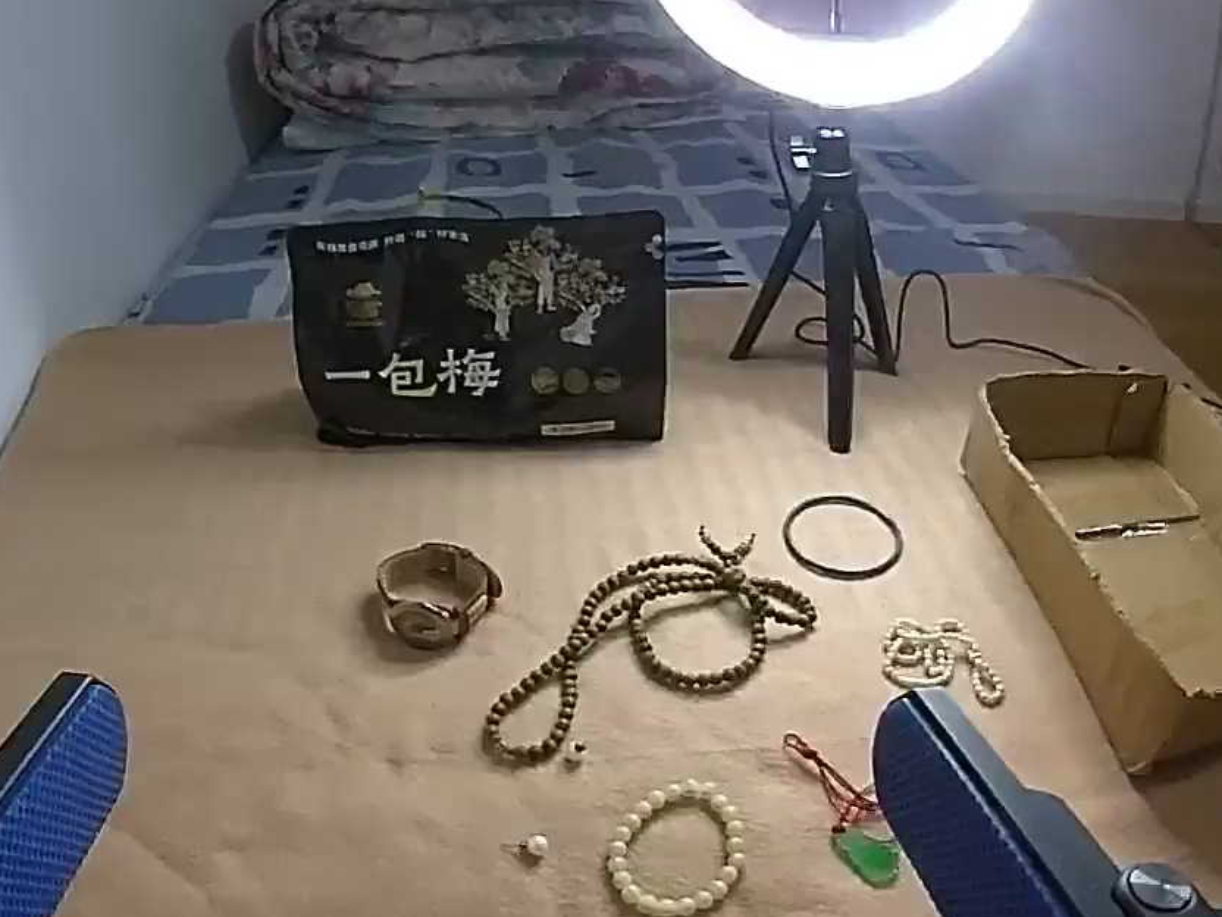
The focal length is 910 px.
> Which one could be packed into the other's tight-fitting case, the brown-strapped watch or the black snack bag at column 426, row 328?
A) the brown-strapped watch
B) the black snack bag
A)
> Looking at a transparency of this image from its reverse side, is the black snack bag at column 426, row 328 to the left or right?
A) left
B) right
B)
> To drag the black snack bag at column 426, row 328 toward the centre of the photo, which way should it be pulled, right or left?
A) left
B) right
B)
